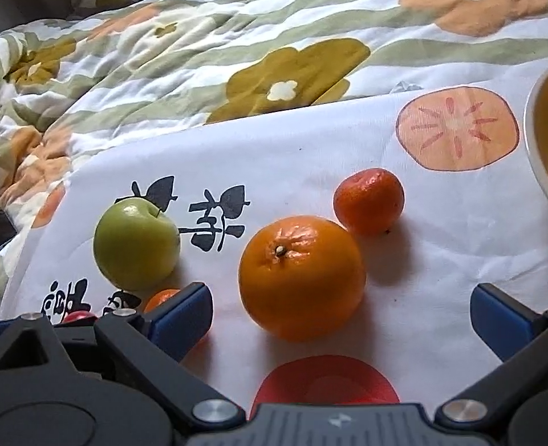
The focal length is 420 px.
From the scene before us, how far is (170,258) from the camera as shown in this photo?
251 millimetres

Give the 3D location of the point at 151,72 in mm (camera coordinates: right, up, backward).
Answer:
(-279, 323, -873)

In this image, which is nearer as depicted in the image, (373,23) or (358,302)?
(358,302)

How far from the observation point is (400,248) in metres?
0.22

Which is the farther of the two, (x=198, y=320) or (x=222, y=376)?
(x=222, y=376)

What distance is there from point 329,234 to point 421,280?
2.22 inches

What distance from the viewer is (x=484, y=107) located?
257 mm

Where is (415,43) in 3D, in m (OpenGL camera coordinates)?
(0.222, 0.287, -0.609)

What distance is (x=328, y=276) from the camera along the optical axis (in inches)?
7.32

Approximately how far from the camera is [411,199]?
0.24 m

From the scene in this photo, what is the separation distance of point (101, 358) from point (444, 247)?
0.592ft

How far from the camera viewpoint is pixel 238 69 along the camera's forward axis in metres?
0.76

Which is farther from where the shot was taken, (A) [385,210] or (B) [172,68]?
(B) [172,68]

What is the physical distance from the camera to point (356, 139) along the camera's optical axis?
0.28 metres

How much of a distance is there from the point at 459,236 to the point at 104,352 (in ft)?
0.61

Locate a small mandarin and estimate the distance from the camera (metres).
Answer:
[370, 201], 0.216 metres

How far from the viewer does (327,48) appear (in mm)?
678

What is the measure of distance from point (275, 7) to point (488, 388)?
3.132 feet

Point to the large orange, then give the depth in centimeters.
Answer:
(303, 278), 18.4 centimeters
